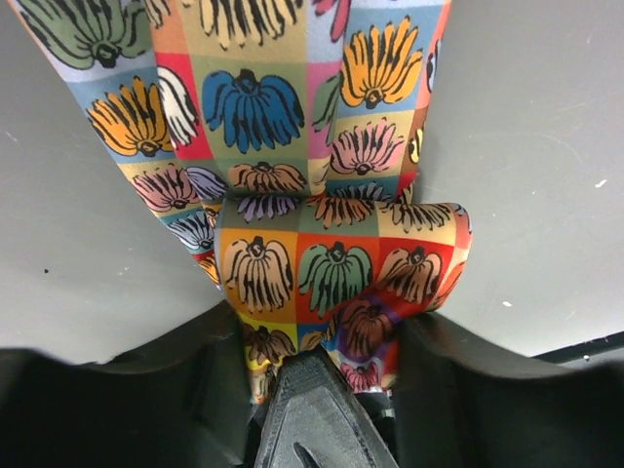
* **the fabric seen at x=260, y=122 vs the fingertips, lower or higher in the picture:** higher
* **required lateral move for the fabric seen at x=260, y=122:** left
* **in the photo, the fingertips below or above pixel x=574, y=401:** above
